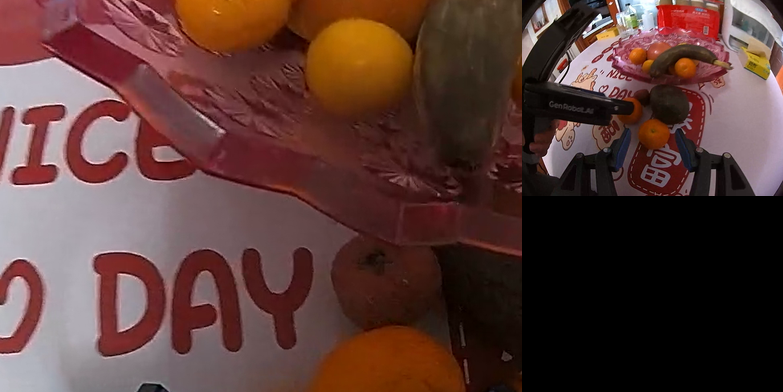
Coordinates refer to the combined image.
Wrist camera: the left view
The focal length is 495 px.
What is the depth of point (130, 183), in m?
0.153
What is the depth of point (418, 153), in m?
0.134
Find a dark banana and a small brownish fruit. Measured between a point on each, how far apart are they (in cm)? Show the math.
Dark banana: at (494, 40), depth ≈ 12.1 cm
Small brownish fruit: at (385, 283), depth ≈ 13.7 cm
Difference in the image plane ≈ 7.4 cm
Depth difference = 13.7 - 12.1 = 1.6 cm
Straight-line distance = √(difference in the image plane² + depth difference²) = √(7.4² + 1.6²) = 7.6 cm
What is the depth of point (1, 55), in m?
0.151
